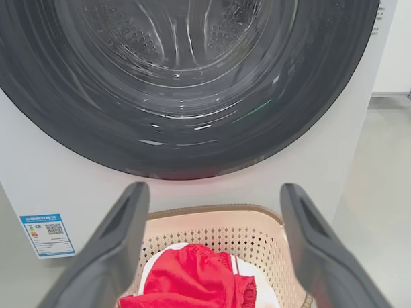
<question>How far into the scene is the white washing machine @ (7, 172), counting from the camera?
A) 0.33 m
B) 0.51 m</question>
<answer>B) 0.51 m</answer>
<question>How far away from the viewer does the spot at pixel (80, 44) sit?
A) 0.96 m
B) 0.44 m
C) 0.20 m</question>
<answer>B) 0.44 m</answer>
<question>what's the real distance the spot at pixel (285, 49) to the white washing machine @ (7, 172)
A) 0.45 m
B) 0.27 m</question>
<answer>A) 0.45 m</answer>
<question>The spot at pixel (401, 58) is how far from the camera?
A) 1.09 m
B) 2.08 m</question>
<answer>A) 1.09 m</answer>
